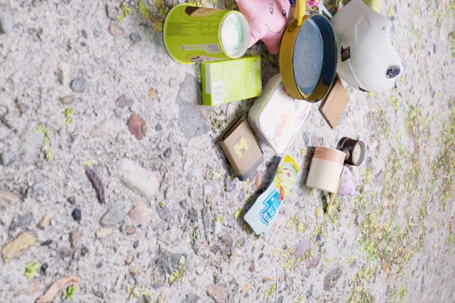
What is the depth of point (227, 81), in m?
1.007
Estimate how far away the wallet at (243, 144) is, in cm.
106.3
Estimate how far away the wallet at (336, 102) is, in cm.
138.5
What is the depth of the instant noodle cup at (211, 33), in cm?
88.7
